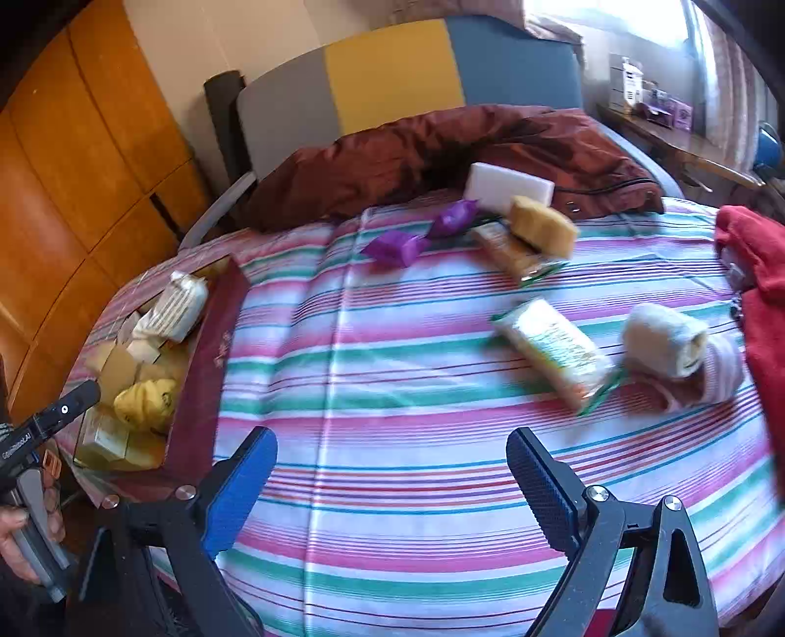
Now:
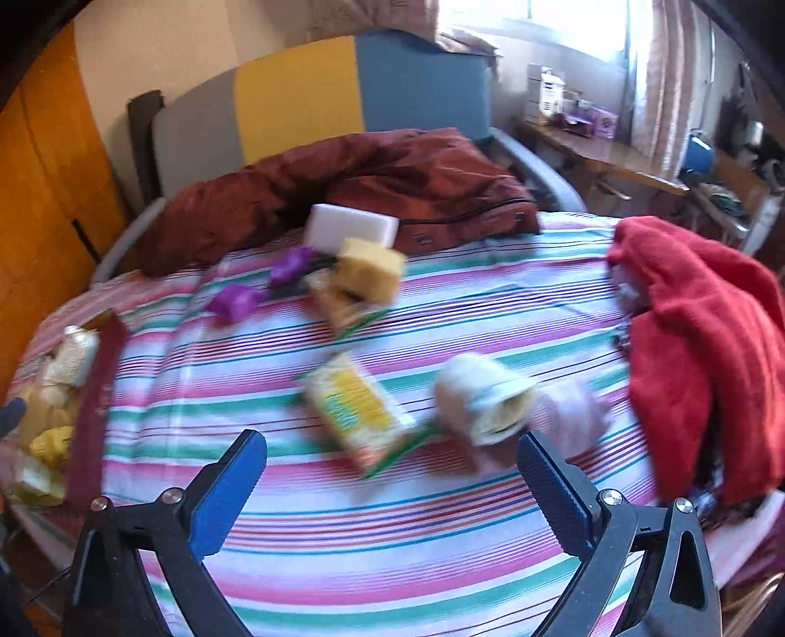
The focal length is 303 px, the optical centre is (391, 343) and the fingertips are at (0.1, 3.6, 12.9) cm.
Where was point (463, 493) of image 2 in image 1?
[654, 431]
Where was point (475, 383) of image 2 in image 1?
[670, 321]
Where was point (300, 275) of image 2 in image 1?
[466, 227]
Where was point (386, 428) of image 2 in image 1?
[594, 367]
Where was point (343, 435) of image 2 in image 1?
[558, 373]
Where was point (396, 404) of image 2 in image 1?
[595, 348]
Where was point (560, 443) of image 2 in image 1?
[720, 385]
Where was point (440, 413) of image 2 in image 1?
[630, 356]
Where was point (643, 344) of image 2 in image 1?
[755, 316]
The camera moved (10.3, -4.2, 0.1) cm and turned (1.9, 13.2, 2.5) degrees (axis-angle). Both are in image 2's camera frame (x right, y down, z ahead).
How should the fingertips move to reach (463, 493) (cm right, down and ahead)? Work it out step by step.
In image 1: (654, 431)
Lens distortion: too large to triangulate
Depth ~ 18.6 cm
Right of the camera ~ 5.0 cm
Down from the camera ~ 10.4 cm
From the fingertips = (right, down, depth) - fingertips = (5.0, 10.4, 18.6) - (0.1, 3.6, 12.9) = (4.9, 6.8, 5.7) cm
Between the fingers? no
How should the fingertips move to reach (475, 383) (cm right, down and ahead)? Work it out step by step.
In image 1: (670, 321)
Lens distortion: too large to triangulate
Depth ~ 17.6 cm
Right of the camera ~ 5.1 cm
Down from the camera ~ 2.4 cm
From the fingertips = (right, down, depth) - fingertips = (5.1, 2.4, 17.6) - (0.1, 3.6, 12.9) = (5.0, -1.2, 4.7) cm
Between the fingers? no
